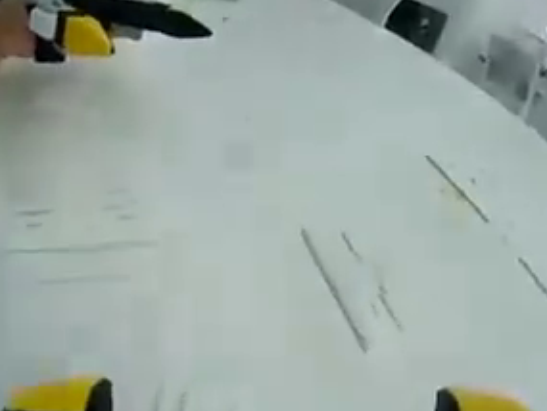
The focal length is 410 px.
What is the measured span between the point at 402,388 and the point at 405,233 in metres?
0.142

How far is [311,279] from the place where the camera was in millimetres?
245

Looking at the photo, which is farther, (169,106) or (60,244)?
(169,106)

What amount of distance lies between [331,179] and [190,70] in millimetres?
228

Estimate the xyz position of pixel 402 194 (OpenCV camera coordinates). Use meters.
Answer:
(0.117, -0.009, 0.357)

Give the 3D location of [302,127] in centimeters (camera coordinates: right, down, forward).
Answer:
(2.9, -7.8, 40.3)

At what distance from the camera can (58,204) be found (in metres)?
0.230

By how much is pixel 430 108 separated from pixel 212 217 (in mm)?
474

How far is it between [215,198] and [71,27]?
0.184 m

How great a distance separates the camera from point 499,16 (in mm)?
2152

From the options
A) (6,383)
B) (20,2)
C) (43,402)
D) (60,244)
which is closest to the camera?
(43,402)

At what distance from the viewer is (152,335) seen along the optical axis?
18.5 cm

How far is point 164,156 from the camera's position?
0.301 m

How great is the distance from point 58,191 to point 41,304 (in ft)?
0.293

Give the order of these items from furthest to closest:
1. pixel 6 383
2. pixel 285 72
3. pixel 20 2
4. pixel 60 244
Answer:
pixel 285 72, pixel 20 2, pixel 60 244, pixel 6 383

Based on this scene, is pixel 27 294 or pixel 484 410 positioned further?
pixel 27 294

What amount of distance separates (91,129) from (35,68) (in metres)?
0.145

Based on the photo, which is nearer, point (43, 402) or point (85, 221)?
point (43, 402)

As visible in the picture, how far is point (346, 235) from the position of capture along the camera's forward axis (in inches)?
11.34

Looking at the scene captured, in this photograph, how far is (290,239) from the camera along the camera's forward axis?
0.268m

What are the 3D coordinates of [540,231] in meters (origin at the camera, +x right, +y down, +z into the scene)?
(0.306, 0.032, 0.392)

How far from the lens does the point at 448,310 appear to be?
10.06 inches

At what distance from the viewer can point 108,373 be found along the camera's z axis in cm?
16.2
